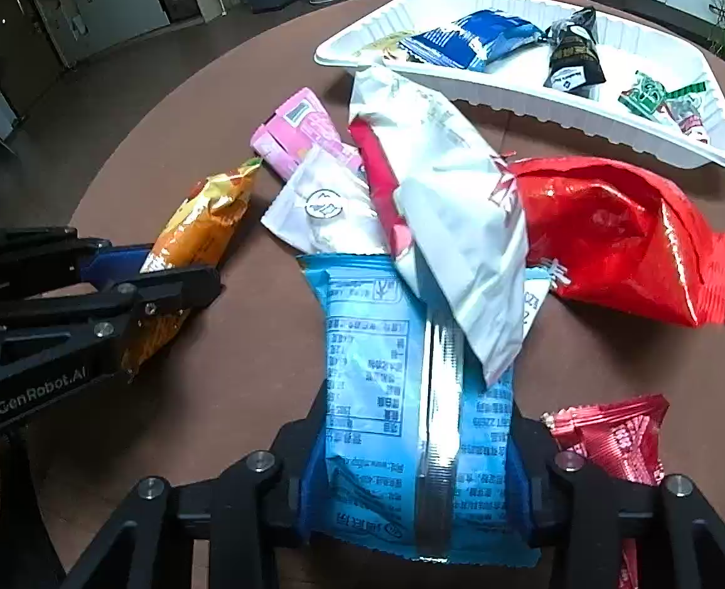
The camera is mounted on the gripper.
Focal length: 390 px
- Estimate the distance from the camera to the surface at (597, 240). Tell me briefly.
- It's roughly 10.6 cm from the lens.
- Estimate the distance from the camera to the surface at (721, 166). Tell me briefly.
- It's roughly 14.3 cm from the lens.
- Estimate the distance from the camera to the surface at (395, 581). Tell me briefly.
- It's roughly 9.7 cm from the lens.
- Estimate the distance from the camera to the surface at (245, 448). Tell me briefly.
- It's roughly 13.4 cm from the lens.
